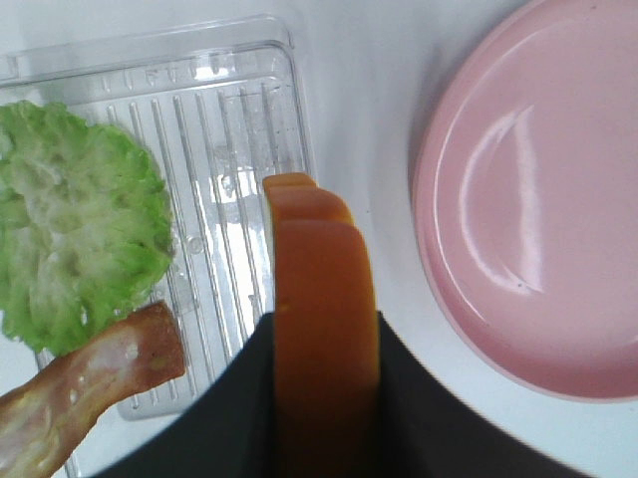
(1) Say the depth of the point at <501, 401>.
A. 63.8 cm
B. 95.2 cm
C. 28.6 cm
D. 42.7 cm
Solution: C.
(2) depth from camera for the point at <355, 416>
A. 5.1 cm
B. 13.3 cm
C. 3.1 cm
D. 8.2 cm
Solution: D.
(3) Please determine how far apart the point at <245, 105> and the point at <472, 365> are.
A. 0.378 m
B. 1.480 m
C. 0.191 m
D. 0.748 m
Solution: C.
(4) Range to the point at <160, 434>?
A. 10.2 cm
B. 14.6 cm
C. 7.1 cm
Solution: C.
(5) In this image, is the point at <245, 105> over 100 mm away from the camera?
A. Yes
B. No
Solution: A.
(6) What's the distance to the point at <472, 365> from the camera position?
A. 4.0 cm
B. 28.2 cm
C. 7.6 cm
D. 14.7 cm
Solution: B.
